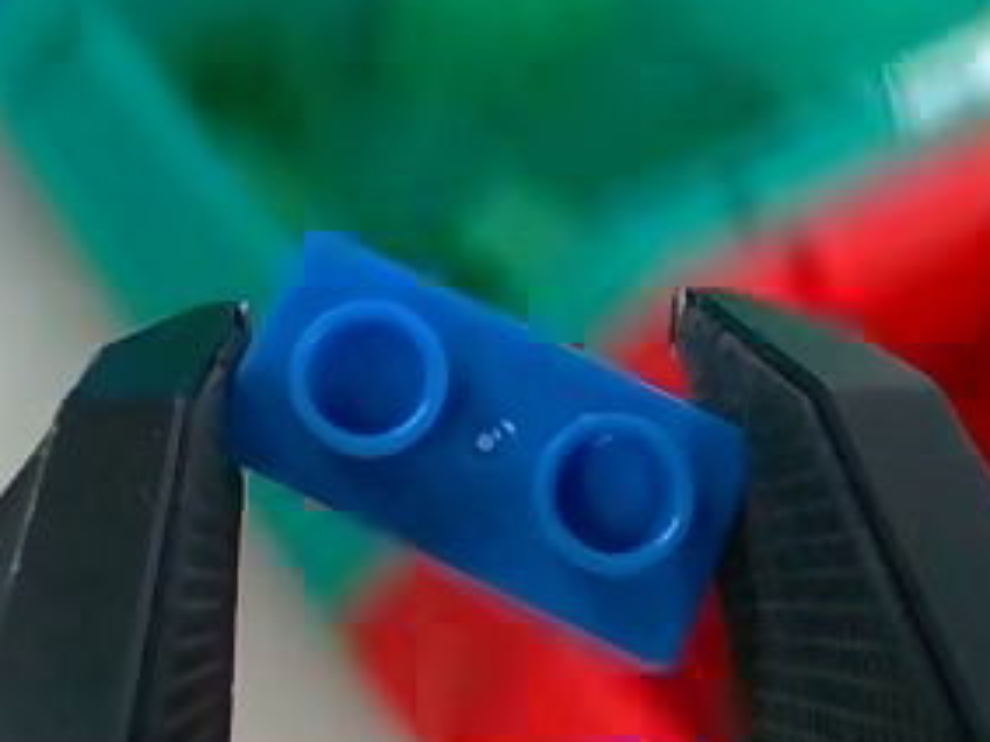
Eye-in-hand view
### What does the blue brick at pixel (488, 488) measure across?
Roughly 1.5 centimetres.

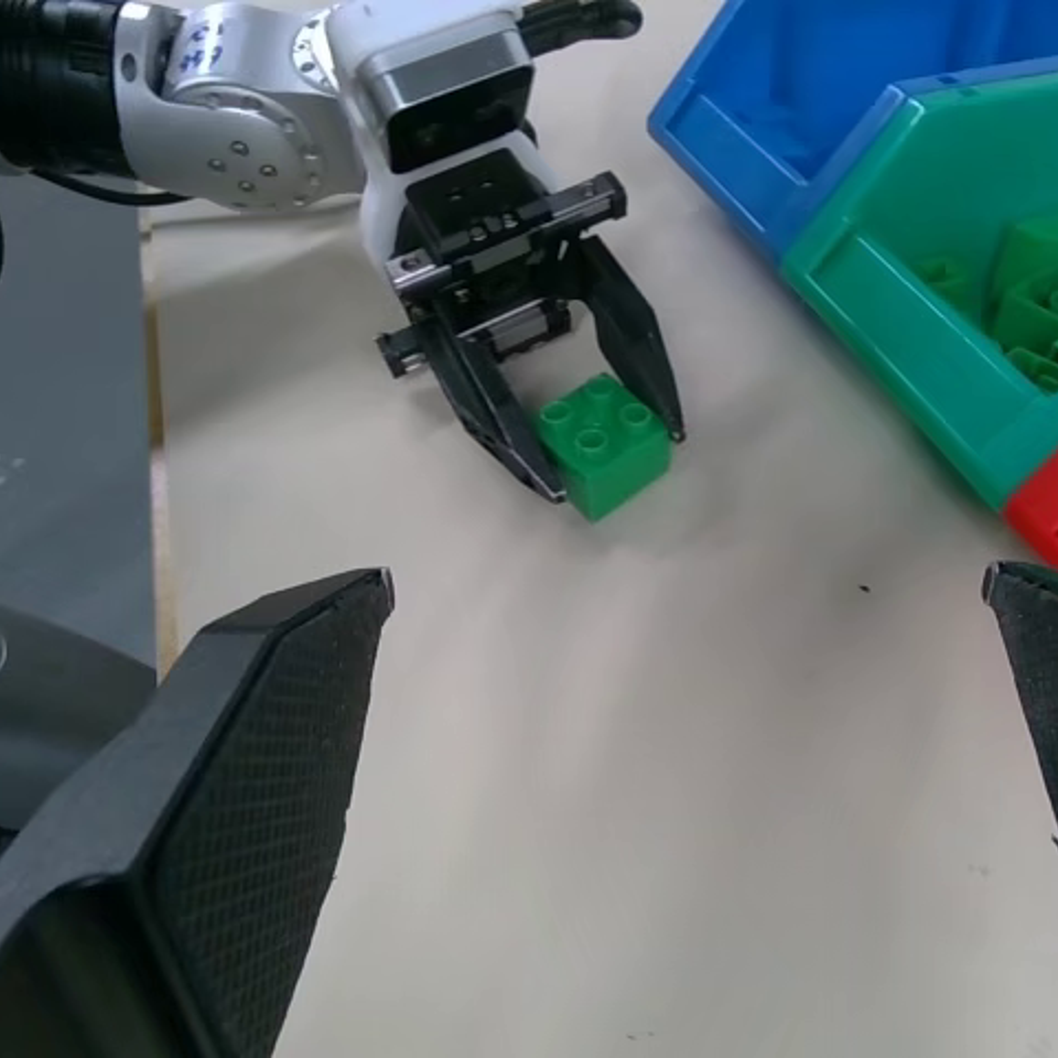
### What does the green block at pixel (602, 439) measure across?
Roughly 3.1 centimetres.

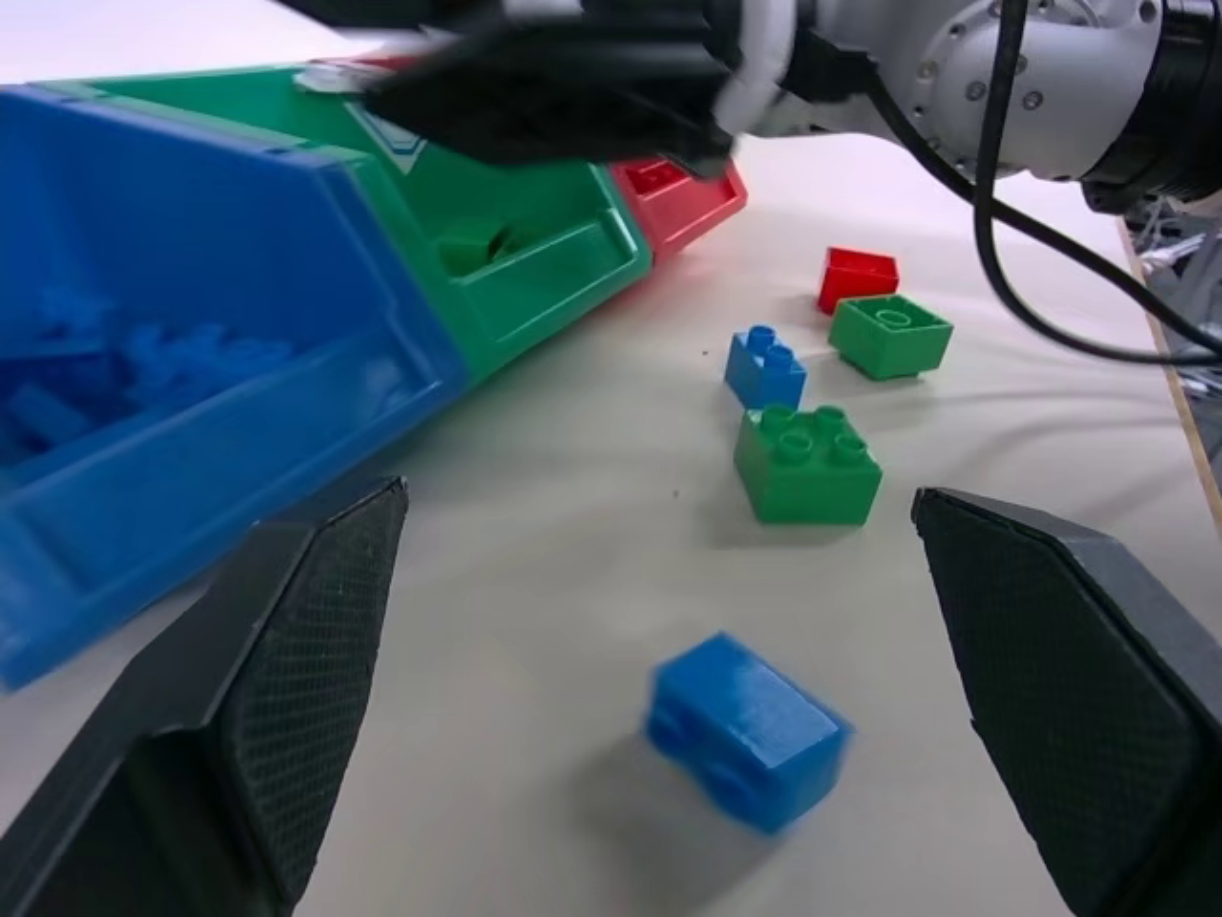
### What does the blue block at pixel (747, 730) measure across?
Roughly 2.6 centimetres.

